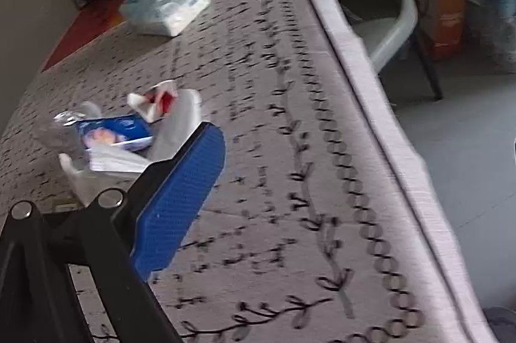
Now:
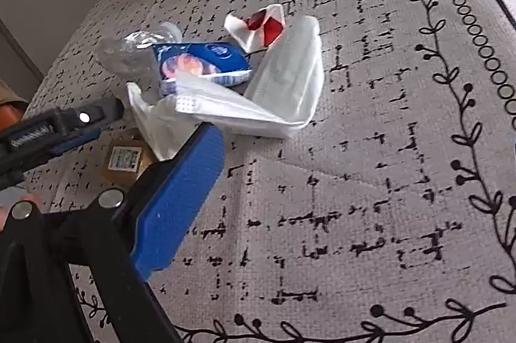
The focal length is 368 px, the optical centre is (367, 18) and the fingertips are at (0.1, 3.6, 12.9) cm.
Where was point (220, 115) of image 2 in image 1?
[123, 172]
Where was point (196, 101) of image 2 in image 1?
[110, 164]
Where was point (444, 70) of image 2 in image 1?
[288, 123]
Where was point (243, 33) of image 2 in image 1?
[145, 106]
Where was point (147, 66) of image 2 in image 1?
[74, 140]
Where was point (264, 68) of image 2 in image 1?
[159, 134]
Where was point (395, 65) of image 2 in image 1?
[253, 123]
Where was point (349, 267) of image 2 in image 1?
[222, 276]
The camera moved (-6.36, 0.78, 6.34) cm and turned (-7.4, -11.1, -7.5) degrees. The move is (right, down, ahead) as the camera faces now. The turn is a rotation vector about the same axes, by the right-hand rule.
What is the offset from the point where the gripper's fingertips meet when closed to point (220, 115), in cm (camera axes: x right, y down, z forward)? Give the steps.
Match in image 1: (123, 172)
Lens distortion: too large to triangulate
Depth ≈ 18.0 cm
Right of the camera ≈ -7.9 cm
Down from the camera ≈ 5.2 cm
From the fingertips = (right, down, depth) − fingertips = (-7.9, 5.2, 18.0) − (0.1, 3.6, 12.9) = (-8.0, 1.6, 5.1) cm
Is that point where the fingertips would close? no
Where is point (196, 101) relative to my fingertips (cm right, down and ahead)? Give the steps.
Match in image 1: (110, 164)
Lens distortion: too large to triangulate
Depth ≈ 17.5 cm
Right of the camera ≈ -9.0 cm
Down from the camera ≈ 4.4 cm
From the fingertips = (right, down, depth) − fingertips = (-9.0, 4.4, 17.5) − (0.1, 3.6, 12.9) = (-9.1, 0.8, 4.6) cm
Is that point where the fingertips would close? no
